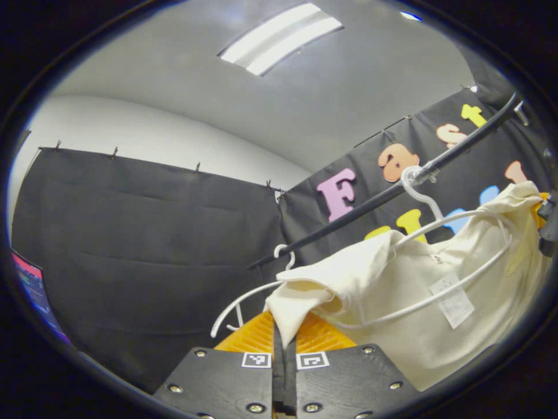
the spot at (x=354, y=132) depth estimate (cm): 265.6
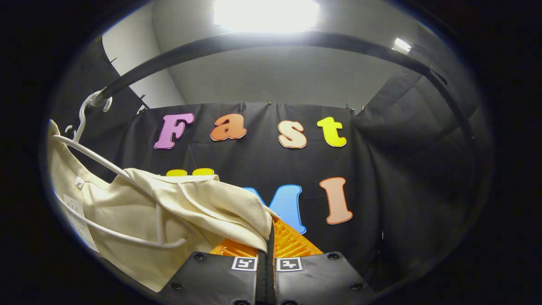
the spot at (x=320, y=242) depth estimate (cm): 55.6
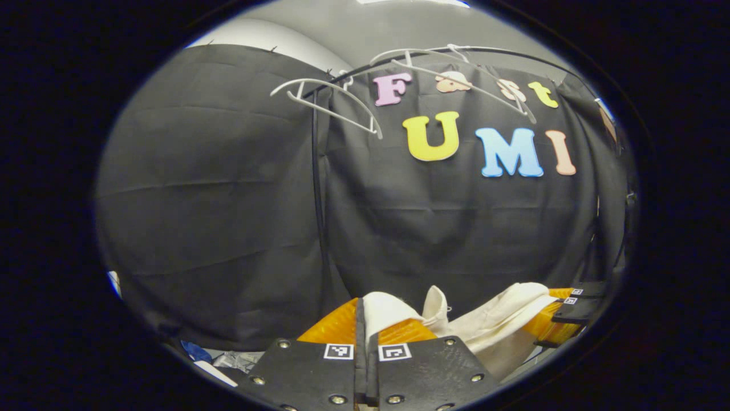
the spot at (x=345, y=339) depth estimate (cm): 7.6
